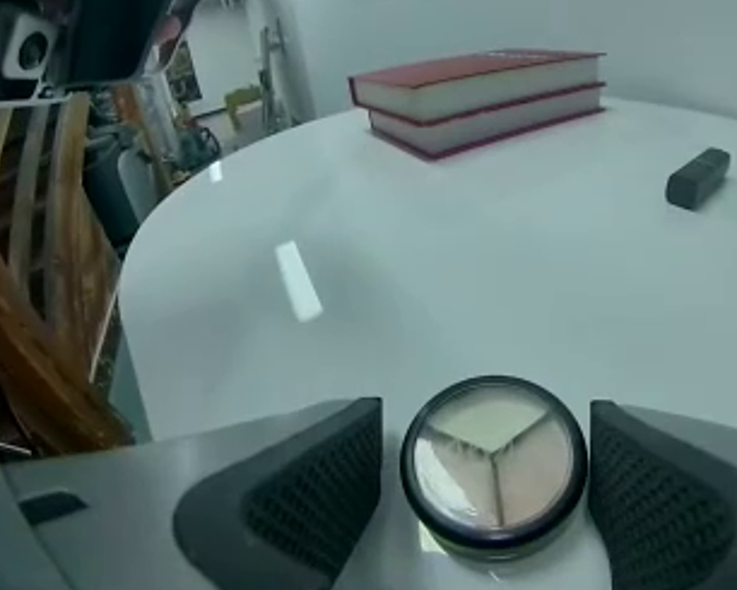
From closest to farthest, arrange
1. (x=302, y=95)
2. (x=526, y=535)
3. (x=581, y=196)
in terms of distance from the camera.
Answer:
(x=526, y=535) < (x=581, y=196) < (x=302, y=95)

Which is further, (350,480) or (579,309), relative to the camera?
(579,309)

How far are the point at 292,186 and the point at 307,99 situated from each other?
108.03 inches

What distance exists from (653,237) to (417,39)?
98.0cm

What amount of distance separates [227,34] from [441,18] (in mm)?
4682

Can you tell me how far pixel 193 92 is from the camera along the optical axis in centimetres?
432.8

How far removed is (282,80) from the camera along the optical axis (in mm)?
3364

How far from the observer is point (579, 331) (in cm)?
13.3

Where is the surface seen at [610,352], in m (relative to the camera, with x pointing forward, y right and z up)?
(0.121, 0.091, -0.026)

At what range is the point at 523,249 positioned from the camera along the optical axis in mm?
182

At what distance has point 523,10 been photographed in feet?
1.574

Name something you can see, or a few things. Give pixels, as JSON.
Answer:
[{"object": "round clear-lidded powder compact", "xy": [497, 461]}]

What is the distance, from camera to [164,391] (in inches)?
6.76

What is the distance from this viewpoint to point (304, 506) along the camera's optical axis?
7.7 centimetres

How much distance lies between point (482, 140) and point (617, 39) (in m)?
0.314

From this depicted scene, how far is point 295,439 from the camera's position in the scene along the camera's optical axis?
0.083m

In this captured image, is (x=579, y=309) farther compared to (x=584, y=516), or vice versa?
(x=579, y=309)

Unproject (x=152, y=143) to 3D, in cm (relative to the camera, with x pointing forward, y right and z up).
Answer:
(226.9, -148.7, 93.1)
